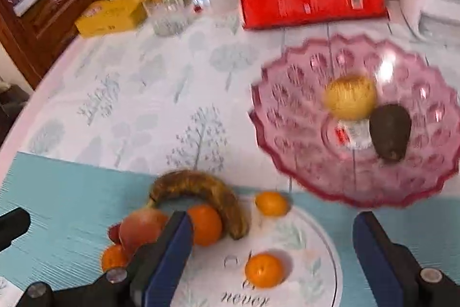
Q1. Which would more easily pass through a narrow gap, the pink bowl @ (x=441, y=173) or the avocado @ (x=390, y=132)?
A: the pink bowl
B: the avocado
A1. B

Q2. Would a computed width ratio of the pink bowl @ (x=441, y=173) over the yellow round fruit @ (x=349, y=96) above one be a mistake?
A: yes
B: no
A2. B

